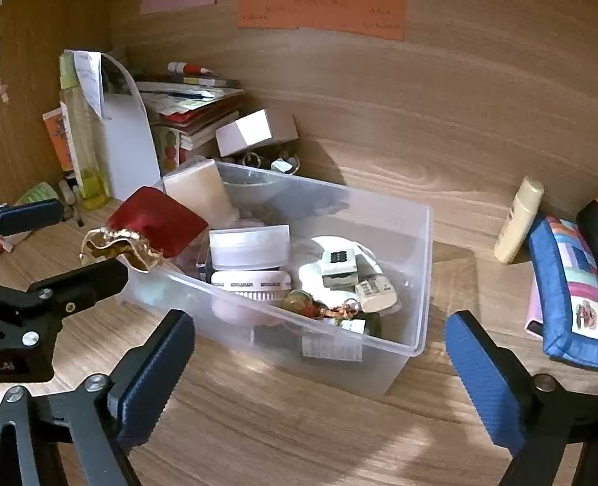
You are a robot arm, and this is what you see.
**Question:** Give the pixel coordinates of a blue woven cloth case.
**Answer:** 582,298

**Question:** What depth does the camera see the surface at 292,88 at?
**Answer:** From where the picture was taken, the surface at 292,88 is about 362 mm away.

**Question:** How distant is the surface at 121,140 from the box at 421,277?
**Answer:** distance from the box at 421,277 to the surface at 121,140 is roughly 366 mm

